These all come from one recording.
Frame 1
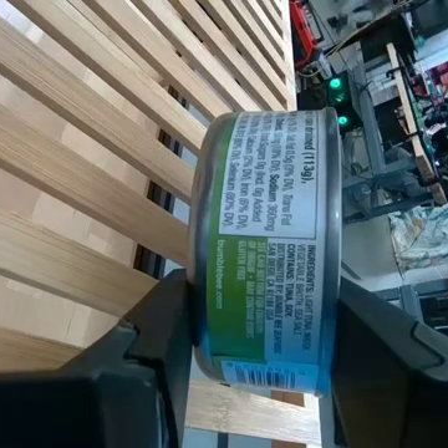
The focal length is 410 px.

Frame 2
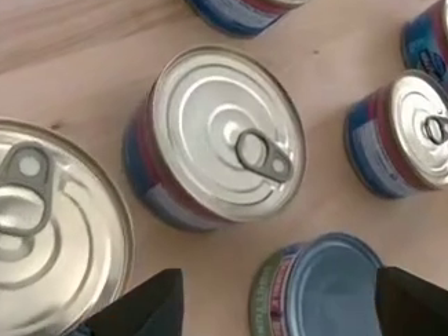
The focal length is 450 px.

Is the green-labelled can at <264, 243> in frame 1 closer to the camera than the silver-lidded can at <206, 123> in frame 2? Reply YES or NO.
YES

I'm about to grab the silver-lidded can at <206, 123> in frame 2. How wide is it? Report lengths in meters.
around 0.093 meters

